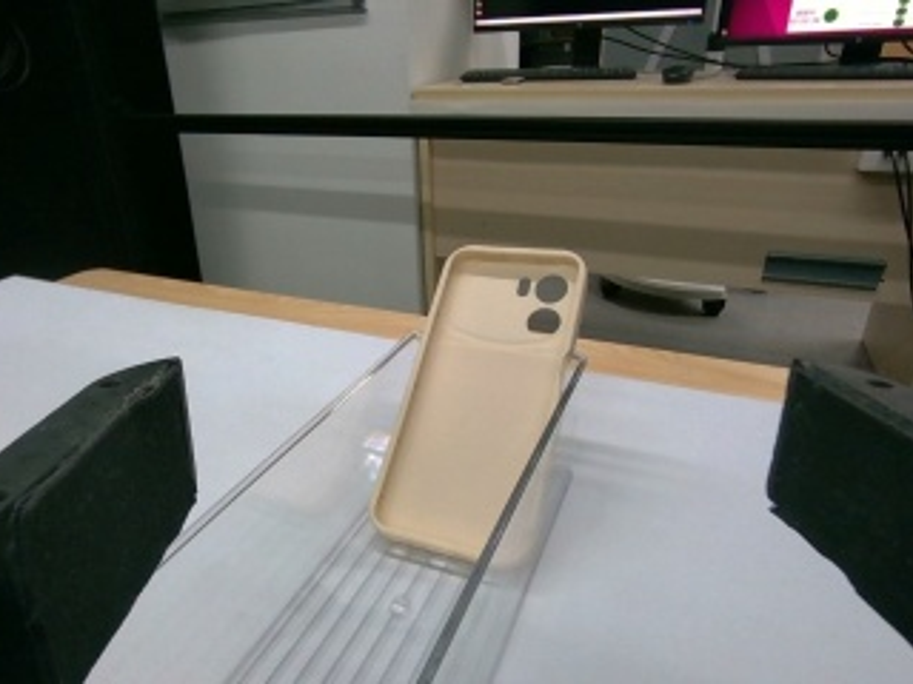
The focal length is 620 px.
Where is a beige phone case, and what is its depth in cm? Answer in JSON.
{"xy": [486, 383], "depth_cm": 32.4}
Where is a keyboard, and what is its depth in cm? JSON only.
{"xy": [880, 69], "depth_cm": 124.7}
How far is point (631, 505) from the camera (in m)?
0.318
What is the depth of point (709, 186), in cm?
130.1
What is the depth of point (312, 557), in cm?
29.4
